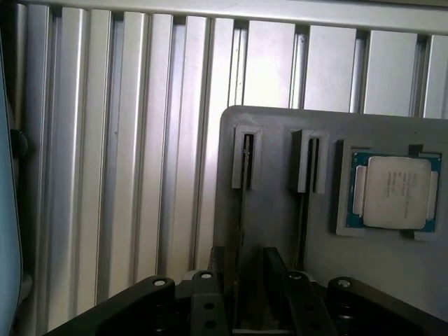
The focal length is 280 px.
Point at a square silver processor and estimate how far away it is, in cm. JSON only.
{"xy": [399, 181], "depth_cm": 15.9}
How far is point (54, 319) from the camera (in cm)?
18.6
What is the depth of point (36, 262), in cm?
18.4
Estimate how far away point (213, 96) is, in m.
0.181
